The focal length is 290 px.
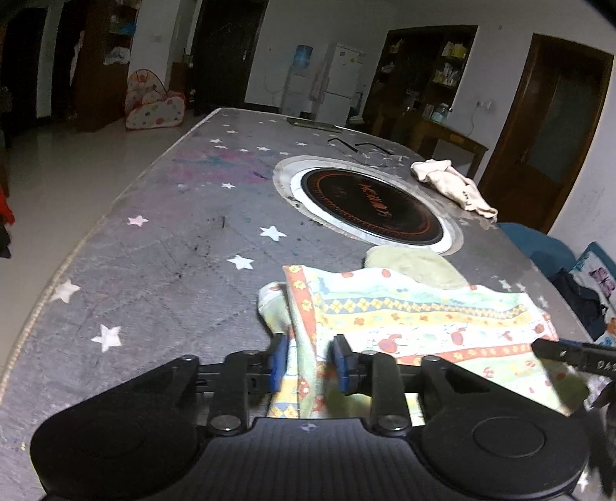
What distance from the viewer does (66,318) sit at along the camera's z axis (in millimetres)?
144

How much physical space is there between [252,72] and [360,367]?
4.897m

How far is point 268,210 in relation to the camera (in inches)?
12.44

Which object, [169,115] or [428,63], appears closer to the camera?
[169,115]

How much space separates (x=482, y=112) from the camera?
201.0 cm

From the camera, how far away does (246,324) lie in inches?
7.45

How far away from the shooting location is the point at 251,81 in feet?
12.426

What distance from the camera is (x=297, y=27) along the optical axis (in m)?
3.275

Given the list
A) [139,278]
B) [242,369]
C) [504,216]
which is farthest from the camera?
[504,216]

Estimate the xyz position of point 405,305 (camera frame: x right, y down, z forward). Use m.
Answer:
(0.071, 0.025, 0.204)

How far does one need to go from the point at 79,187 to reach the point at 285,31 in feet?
12.705

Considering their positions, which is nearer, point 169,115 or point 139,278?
point 139,278

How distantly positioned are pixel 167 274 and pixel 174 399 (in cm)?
16.0

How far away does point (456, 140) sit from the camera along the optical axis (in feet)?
6.384

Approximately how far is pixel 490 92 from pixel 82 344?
9.924 ft

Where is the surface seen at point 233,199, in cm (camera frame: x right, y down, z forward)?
(-8.9, -8.4, 31.9)

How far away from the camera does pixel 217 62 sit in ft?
11.274

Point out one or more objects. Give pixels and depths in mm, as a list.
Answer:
- table [154, 251]: 221 mm
